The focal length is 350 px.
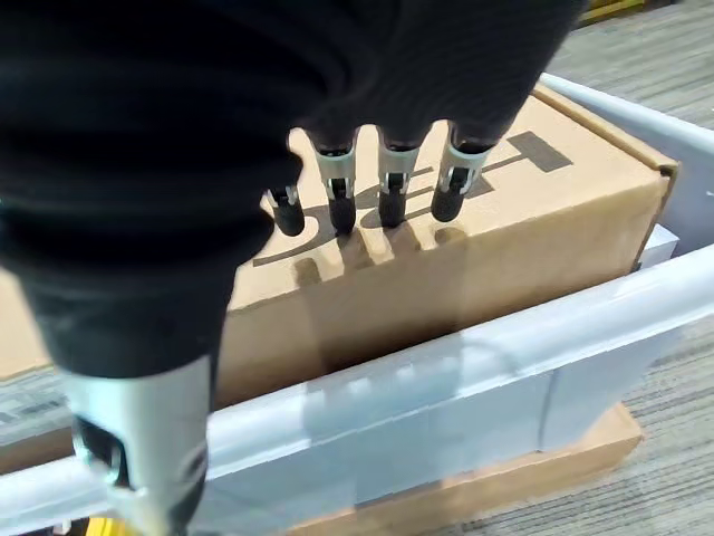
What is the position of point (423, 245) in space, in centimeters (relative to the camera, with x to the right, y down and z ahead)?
(3.2, -1.6, 13.8)

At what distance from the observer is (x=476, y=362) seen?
0.151 meters

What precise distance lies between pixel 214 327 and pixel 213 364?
0.011 meters

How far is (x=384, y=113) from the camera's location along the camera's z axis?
0.071 m

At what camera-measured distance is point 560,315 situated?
0.152 metres

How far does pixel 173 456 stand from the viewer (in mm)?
77

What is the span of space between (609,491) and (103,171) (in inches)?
24.29

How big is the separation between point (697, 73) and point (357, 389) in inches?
46.78

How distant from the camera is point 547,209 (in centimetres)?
13.4

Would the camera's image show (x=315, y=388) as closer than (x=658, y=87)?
Yes

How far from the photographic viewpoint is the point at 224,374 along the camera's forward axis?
6.50 inches

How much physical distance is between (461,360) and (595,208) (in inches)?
3.04

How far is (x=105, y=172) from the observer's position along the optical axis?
0.144ft

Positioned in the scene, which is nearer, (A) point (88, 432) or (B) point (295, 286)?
(A) point (88, 432)

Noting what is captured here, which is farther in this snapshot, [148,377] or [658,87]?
[658,87]

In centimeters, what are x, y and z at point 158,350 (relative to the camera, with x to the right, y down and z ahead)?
(-3.1, 1.1, 6.1)

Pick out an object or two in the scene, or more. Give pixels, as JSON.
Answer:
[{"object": "plastic box", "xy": [469, 381]}]

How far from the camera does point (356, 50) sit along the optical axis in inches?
2.09
